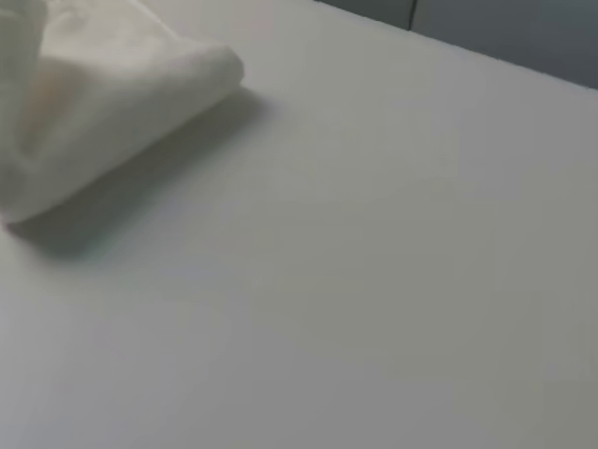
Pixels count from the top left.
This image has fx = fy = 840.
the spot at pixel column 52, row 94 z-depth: 53.6 centimetres
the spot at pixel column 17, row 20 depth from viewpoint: 50.2 centimetres
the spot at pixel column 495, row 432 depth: 43.2 centimetres
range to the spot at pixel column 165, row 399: 42.8 centimetres
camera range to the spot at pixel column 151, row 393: 42.9 centimetres
